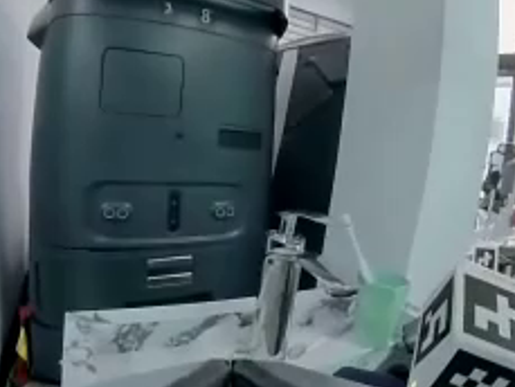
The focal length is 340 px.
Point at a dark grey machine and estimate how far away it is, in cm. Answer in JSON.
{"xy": [160, 163], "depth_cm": 64.9}
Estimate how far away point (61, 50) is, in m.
0.561
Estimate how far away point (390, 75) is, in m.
0.585
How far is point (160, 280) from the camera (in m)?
0.691
